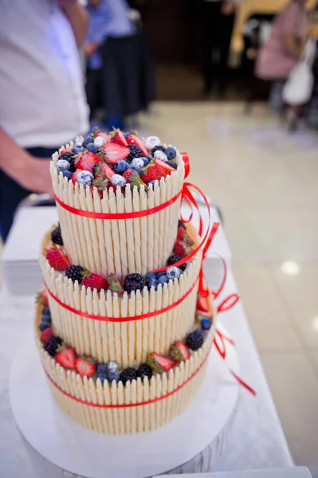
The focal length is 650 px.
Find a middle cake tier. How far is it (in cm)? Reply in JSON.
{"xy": [123, 315], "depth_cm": 86.4}
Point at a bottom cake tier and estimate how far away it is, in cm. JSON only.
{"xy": [127, 397], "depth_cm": 91.7}
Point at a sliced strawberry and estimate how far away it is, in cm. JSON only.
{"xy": [159, 362], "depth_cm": 92.4}
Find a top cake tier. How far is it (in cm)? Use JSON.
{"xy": [119, 201], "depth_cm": 79.6}
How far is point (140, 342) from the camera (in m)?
0.911
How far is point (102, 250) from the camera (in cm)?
84.9
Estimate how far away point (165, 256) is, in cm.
90.2
